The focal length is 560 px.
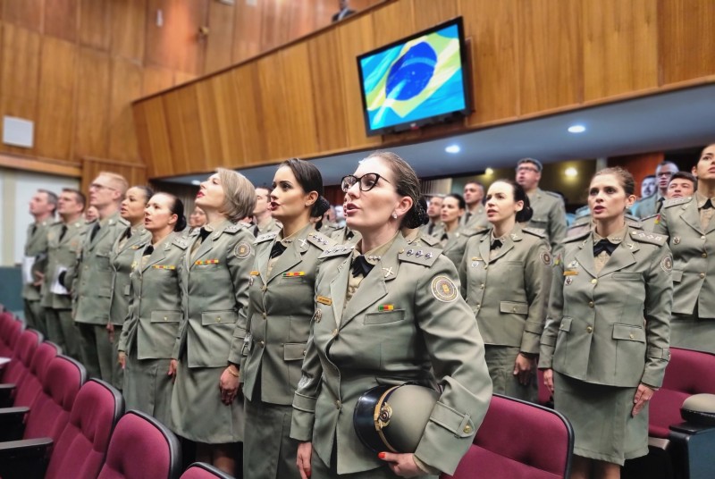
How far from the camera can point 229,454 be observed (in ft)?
7.64

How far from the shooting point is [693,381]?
7.41 feet

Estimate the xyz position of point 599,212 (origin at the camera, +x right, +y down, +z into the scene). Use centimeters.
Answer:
(95, -11, 220)

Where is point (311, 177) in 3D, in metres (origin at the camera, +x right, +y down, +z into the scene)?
(-0.16, -0.22, 1.95)

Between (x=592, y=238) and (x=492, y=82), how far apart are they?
2.16 m

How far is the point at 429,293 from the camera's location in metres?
1.24

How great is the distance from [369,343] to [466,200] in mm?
3083

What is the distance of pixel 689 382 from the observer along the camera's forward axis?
7.46 feet

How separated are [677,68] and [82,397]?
3371 millimetres

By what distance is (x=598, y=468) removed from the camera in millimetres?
2154

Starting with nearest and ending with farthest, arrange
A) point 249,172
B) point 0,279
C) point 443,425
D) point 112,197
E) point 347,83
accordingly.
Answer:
point 443,425, point 249,172, point 112,197, point 347,83, point 0,279

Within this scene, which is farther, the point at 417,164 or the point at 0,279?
the point at 0,279

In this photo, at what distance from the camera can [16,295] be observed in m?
6.80

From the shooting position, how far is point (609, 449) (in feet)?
6.73

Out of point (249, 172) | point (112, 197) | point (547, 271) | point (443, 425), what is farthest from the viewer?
point (112, 197)

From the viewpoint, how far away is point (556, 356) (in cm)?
225

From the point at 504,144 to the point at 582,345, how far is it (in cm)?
242

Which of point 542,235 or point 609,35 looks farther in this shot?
point 609,35

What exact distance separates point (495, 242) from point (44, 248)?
13.5 feet

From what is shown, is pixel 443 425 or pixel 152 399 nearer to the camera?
pixel 443 425

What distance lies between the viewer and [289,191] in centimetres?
192

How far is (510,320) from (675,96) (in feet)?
5.98

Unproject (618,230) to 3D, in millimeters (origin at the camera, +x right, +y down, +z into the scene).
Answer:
(1037, -37, 2221)
